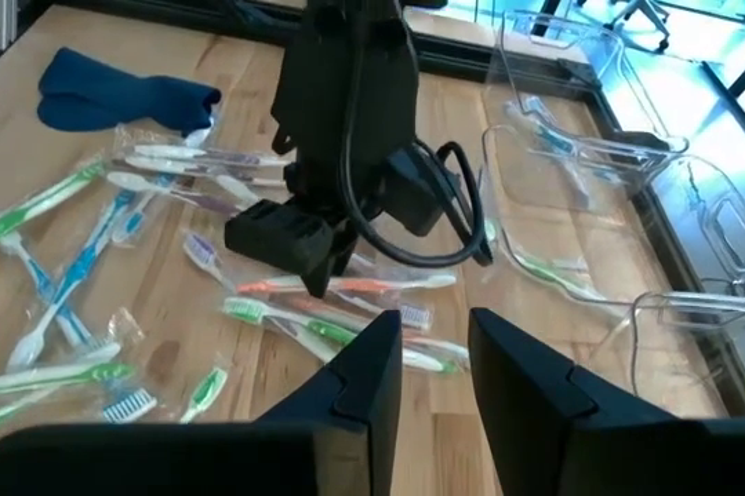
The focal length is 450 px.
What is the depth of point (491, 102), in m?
0.611
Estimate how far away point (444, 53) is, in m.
0.655
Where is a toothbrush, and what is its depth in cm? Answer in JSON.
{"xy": [6, 222], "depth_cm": 34.3}
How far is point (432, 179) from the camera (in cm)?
28.4
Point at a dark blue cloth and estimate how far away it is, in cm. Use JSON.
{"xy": [97, 97], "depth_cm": 44.5}
